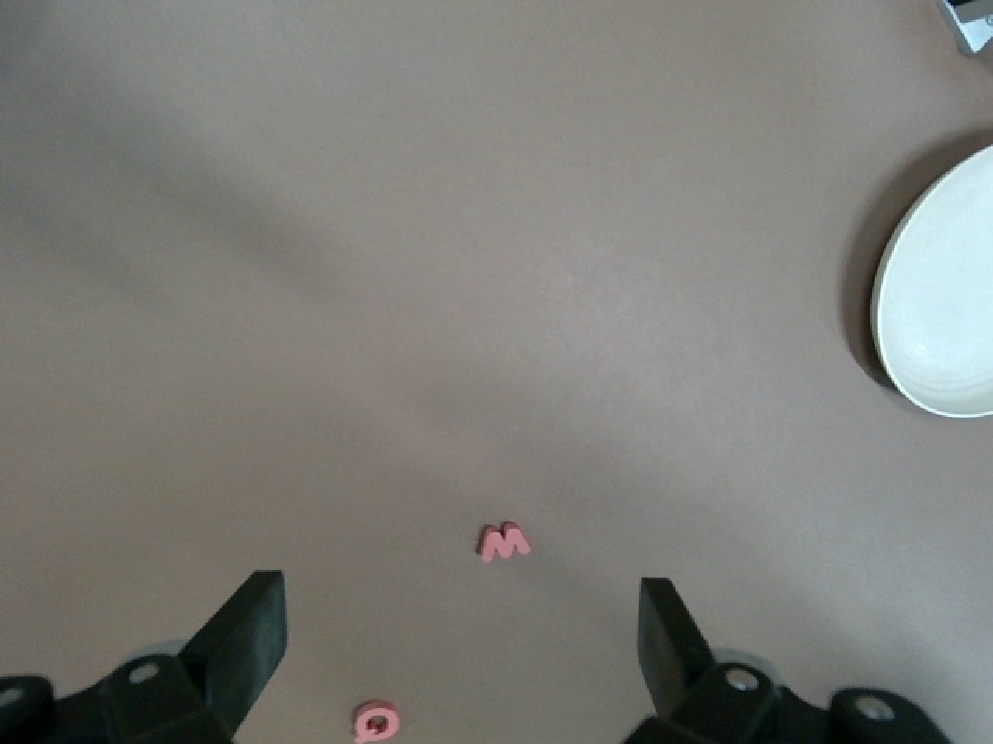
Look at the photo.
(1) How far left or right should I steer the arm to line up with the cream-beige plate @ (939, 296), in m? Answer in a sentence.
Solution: Seen from the wrist camera, the cream-beige plate @ (939, 296) is offset from the fingertips by 0.331 m to the right.
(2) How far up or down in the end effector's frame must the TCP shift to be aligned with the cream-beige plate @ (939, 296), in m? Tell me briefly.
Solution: Shift 0.098 m up.
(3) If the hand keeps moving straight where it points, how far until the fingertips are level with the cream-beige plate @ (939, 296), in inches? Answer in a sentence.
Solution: The cream-beige plate @ (939, 296) lies ahead of the gripper tips, along the gripper axis, by 11.1 in.
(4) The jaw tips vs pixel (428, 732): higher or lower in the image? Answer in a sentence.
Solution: The jaw tips are higher in the image.
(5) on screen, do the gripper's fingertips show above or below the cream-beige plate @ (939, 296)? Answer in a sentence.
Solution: In the picture, the gripper's fingertips are below the cream-beige plate @ (939, 296).
